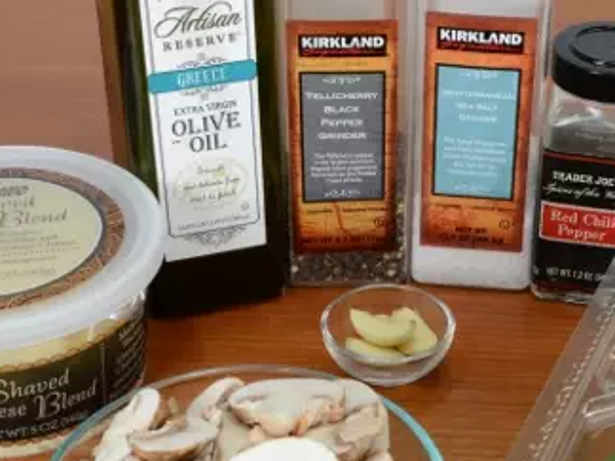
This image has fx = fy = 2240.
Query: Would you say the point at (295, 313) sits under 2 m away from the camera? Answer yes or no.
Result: yes
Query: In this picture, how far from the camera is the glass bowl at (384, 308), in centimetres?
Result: 96.0 cm
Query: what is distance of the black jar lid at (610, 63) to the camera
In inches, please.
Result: 35.5 in
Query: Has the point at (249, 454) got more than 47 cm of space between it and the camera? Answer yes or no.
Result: yes
